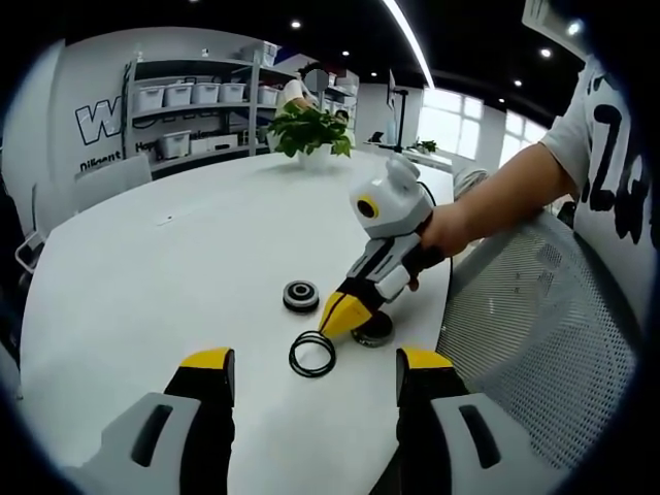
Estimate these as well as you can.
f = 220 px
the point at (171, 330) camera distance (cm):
19.5
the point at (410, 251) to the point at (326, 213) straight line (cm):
32.4
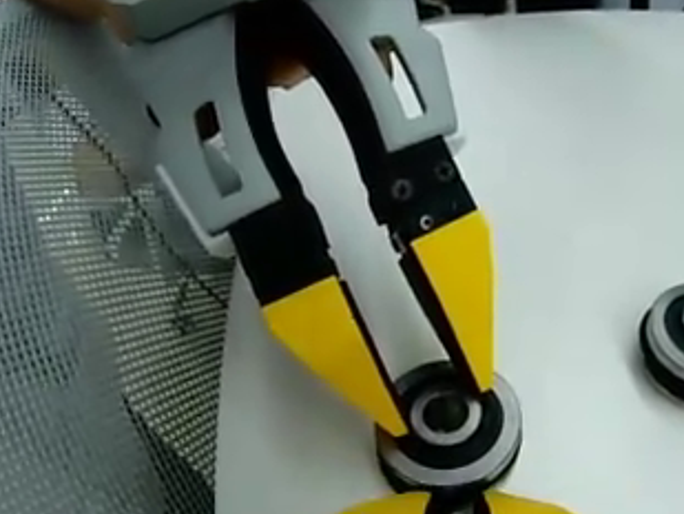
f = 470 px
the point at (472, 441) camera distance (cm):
11.2
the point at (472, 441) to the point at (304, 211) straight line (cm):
7.3
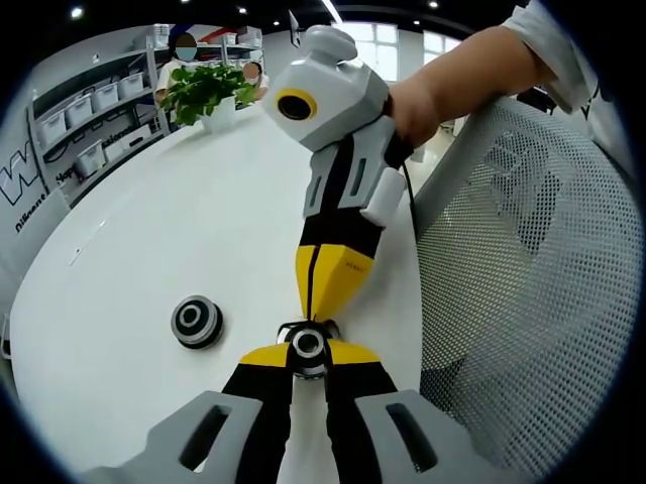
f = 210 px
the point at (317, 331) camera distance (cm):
12.7
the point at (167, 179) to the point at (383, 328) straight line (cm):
49.4
